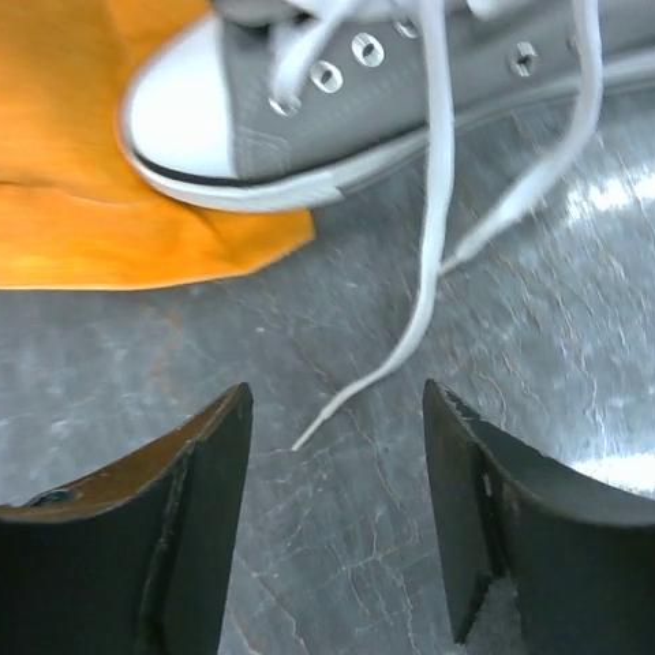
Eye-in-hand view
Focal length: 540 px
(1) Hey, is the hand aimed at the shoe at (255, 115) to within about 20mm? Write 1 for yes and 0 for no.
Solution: 0
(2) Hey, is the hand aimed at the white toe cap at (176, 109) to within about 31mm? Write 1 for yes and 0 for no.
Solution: 0
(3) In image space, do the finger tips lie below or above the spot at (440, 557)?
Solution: above
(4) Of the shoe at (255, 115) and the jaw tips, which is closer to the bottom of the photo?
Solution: the jaw tips
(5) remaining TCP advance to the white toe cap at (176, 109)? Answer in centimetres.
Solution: 11.0
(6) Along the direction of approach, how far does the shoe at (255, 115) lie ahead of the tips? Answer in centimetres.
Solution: 9.5
